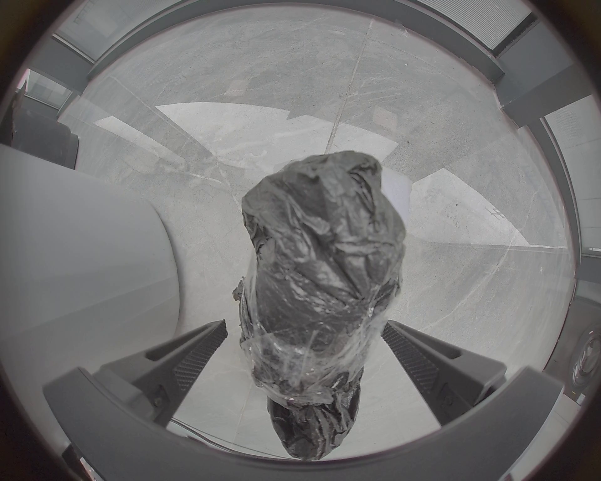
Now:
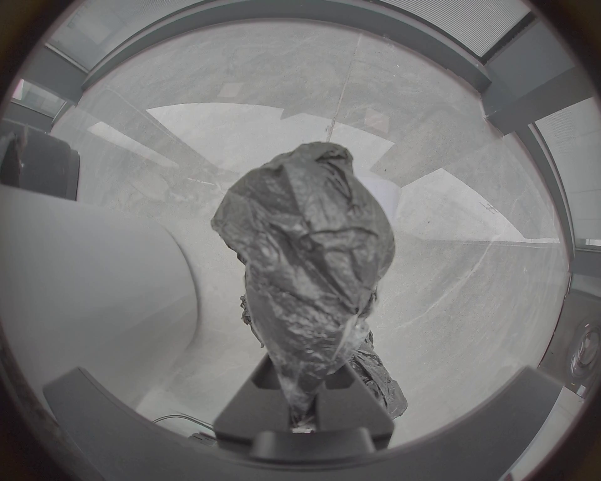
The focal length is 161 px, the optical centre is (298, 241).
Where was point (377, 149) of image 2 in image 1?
[399, 119]
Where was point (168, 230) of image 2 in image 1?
[154, 204]
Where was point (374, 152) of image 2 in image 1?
[396, 122]
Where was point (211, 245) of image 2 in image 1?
[199, 221]
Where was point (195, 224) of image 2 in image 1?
[183, 196]
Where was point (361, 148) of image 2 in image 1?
[381, 116]
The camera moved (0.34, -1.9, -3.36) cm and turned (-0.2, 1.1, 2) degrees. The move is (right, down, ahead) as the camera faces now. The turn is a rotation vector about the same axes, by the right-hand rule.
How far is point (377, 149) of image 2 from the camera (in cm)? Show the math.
Same point in image 1: (399, 119)
Lens distortion: too large to triangulate
Estimated depth ≈ 14.7 cm
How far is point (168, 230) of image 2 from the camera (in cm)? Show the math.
Same point in image 1: (154, 204)
Lens distortion: too large to triangulate
Estimated depth ≈ 15.8 cm
